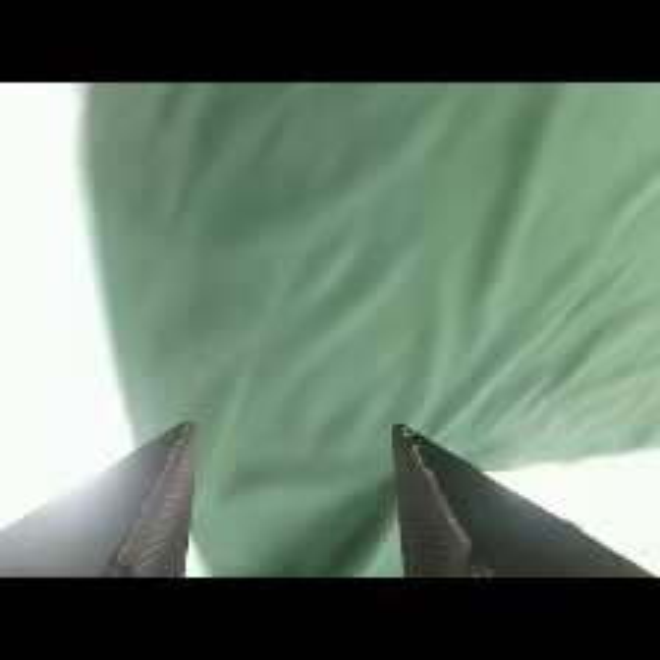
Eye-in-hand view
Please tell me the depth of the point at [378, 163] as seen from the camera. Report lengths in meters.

The estimated depth of the point at [378, 163] from the camera is 0.255 metres.

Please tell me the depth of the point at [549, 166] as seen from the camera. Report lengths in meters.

The estimated depth of the point at [549, 166] from the camera is 0.316 metres.

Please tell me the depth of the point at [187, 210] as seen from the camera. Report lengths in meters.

The estimated depth of the point at [187, 210] from the camera is 0.219 metres.

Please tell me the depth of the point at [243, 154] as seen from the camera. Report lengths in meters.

The estimated depth of the point at [243, 154] from the camera is 0.220 metres.

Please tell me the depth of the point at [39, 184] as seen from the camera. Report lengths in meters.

The estimated depth of the point at [39, 184] from the camera is 0.187 metres.

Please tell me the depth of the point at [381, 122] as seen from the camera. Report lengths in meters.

The estimated depth of the point at [381, 122] from the camera is 0.245 metres.

